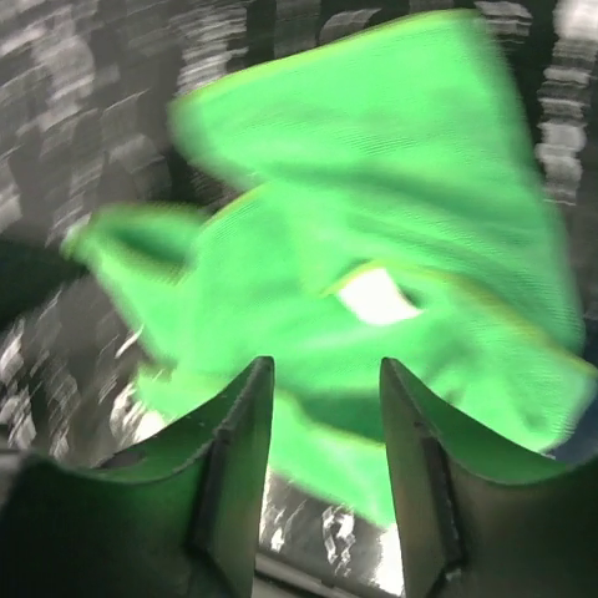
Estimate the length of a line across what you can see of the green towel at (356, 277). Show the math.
True size ≈ 25.3 cm
Edges: (137, 380), (541, 191)
Apparent size = √((541 - 137)² + (380 - 191)²) = 446 px
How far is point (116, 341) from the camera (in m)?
0.35
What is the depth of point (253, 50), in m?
0.26
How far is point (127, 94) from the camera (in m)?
0.29
